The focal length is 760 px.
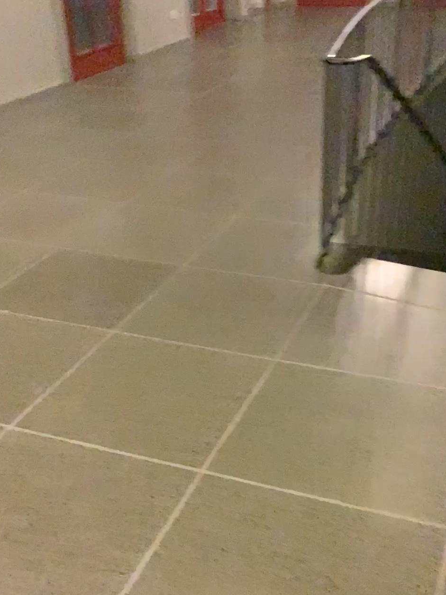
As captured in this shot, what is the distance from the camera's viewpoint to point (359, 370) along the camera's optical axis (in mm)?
2669

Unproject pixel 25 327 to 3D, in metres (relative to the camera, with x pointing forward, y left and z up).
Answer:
(3.07, 0.80, -0.12)

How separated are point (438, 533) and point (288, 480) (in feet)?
1.46

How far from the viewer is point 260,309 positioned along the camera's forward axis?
312 cm

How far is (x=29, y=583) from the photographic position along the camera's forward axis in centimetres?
185

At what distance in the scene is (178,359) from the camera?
2794 mm

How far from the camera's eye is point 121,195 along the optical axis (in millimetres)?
4438

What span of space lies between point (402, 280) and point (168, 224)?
1.33 metres

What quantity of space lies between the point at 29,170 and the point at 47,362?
2.41 m

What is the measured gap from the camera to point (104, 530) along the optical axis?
201 cm

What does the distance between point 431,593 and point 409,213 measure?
2642mm

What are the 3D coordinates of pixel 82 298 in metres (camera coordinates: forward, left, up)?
(3.28, 0.61, -0.01)

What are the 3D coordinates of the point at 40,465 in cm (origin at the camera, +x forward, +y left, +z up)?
(226, 55, -51)

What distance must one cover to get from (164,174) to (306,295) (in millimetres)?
1847

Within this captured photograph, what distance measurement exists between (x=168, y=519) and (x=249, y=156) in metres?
3.37

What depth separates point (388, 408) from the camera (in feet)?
8.03

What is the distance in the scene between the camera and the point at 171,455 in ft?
7.51

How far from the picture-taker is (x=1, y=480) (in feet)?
7.26
